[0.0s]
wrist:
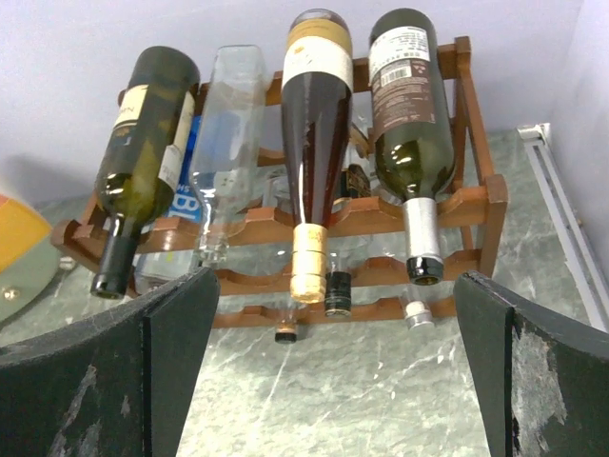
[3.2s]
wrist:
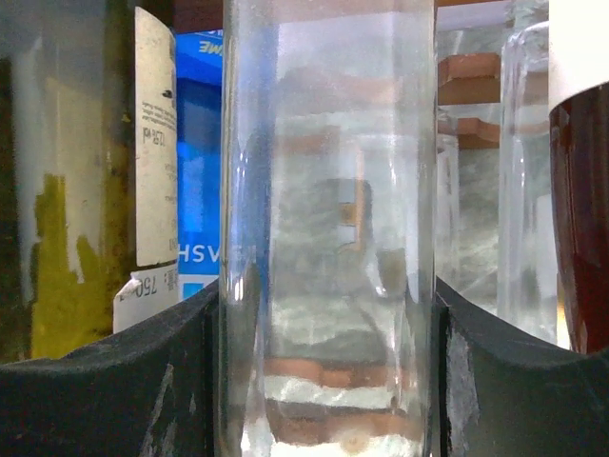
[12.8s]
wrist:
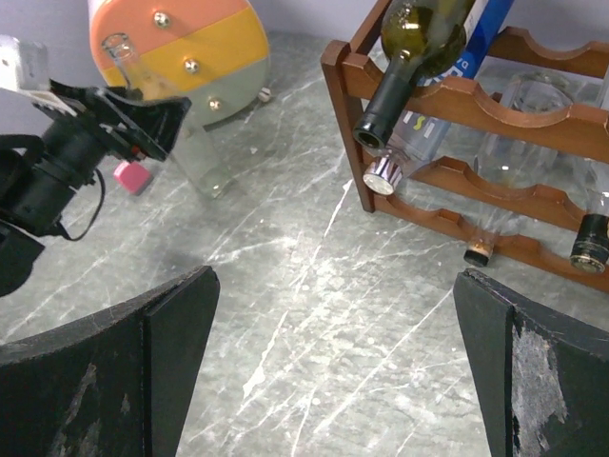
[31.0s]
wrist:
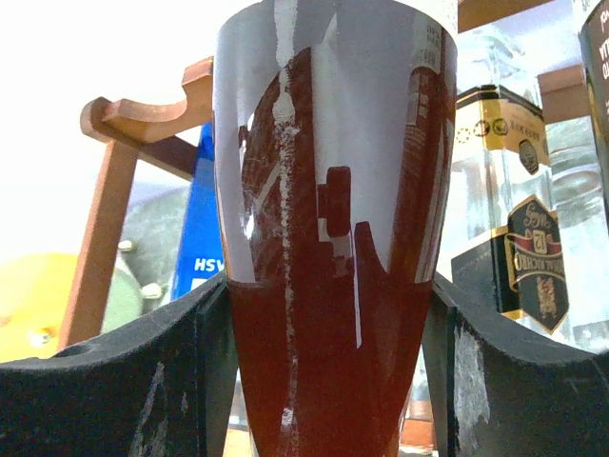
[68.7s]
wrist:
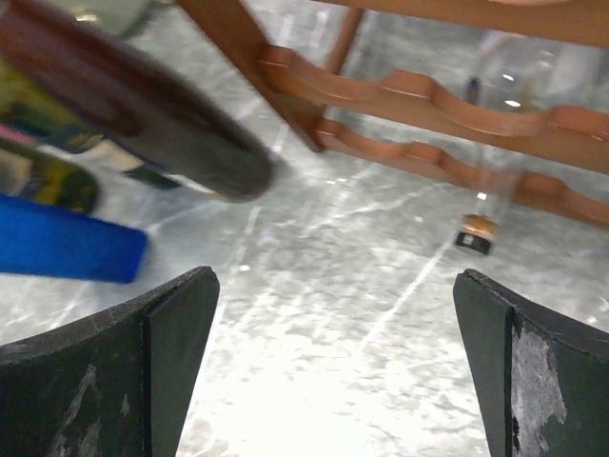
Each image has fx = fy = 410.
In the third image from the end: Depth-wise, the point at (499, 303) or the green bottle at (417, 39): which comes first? point at (499, 303)
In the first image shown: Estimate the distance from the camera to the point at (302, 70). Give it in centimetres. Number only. 41.3
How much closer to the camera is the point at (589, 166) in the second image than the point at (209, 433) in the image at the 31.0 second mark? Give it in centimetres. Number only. 2.3
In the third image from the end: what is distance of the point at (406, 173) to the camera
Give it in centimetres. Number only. 40.3
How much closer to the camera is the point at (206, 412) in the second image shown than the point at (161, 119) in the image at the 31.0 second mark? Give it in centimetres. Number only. 21.4
